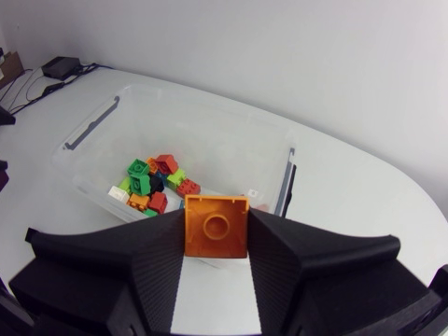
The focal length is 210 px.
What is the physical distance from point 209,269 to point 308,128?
17.16 inches

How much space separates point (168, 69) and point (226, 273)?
1.985 ft

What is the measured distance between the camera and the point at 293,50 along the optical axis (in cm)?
42.2

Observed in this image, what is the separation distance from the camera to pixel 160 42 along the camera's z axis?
0.55 meters

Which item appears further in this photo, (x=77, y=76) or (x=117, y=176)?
(x=77, y=76)

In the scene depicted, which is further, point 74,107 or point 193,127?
point 74,107

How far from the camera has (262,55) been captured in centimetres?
46.7

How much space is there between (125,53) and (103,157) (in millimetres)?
536

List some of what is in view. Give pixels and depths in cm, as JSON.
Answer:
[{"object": "brick", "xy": [216, 225], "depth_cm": 10.2}]

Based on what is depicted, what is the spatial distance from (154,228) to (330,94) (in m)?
0.53

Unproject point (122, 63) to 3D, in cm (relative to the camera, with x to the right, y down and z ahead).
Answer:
(-38.7, -39.5, 67.5)

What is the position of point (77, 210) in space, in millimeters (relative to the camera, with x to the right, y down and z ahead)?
(-291, 89, 347)

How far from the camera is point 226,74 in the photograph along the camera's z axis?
21.72 inches

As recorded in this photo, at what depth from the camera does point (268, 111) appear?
1.919 ft

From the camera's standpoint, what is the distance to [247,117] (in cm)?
27.4

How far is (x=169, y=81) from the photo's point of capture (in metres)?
0.65

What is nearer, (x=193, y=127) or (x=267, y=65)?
(x=193, y=127)

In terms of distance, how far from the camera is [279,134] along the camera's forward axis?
0.891 feet
